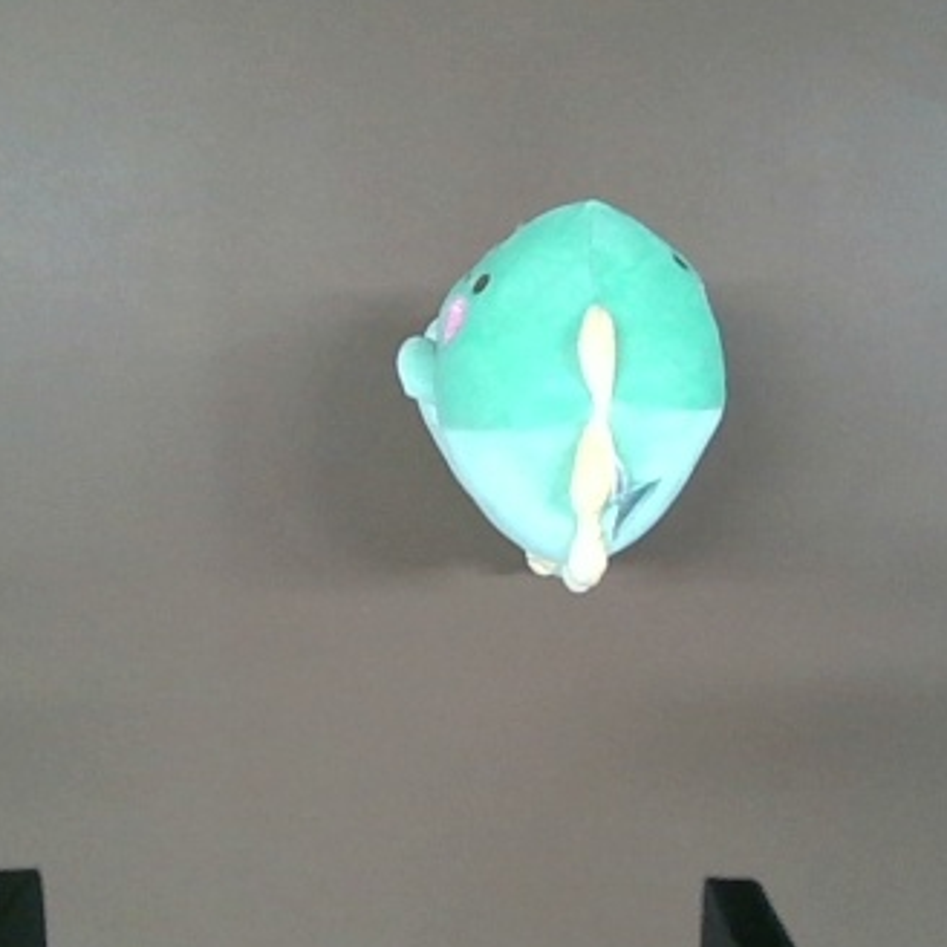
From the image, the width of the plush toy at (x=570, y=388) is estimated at 11 centimeters.
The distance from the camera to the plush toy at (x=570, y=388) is 36 centimeters.
